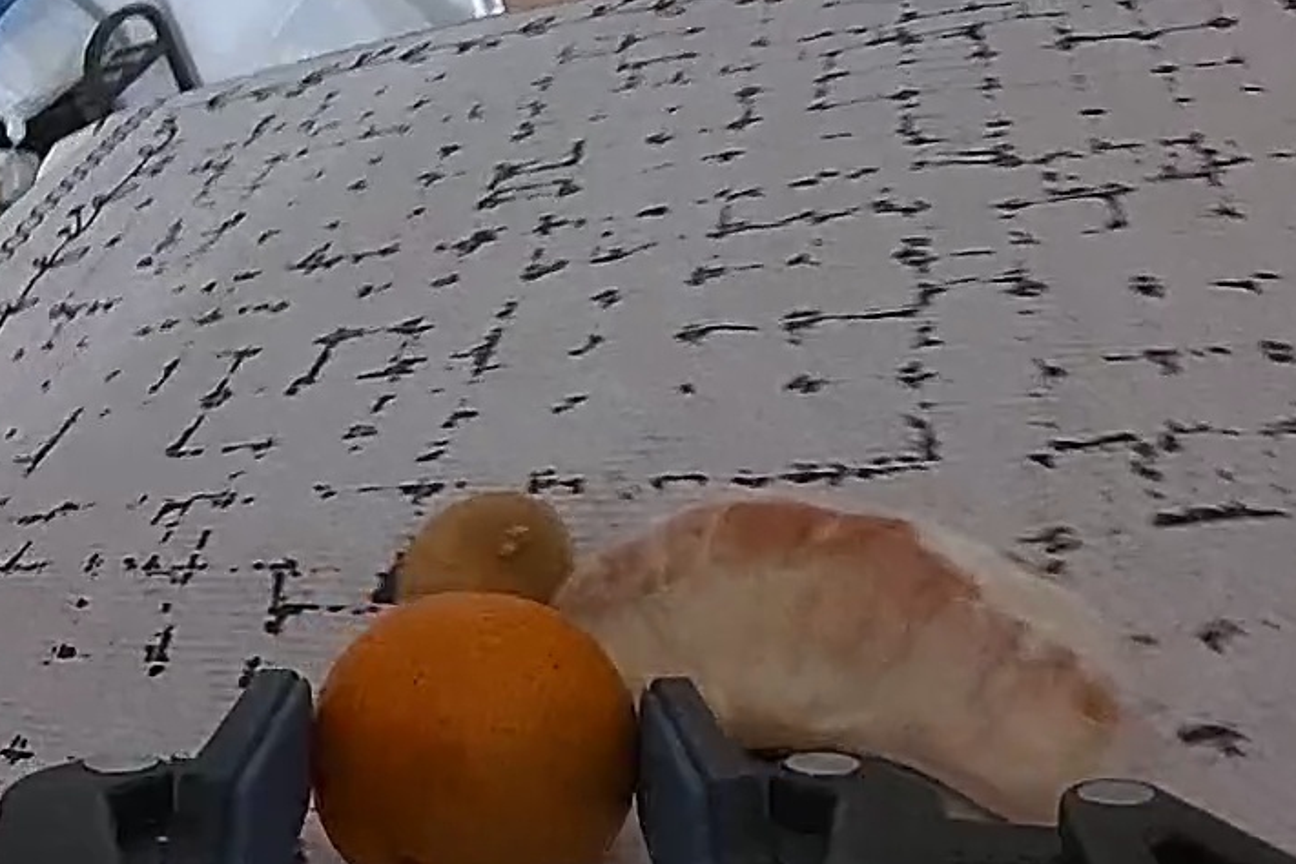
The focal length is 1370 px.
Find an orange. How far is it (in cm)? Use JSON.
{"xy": [478, 733], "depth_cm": 12.3}
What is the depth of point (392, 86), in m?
0.455
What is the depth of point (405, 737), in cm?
12.4
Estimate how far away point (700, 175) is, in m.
0.322
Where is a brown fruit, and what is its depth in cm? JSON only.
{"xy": [509, 544], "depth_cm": 20.0}
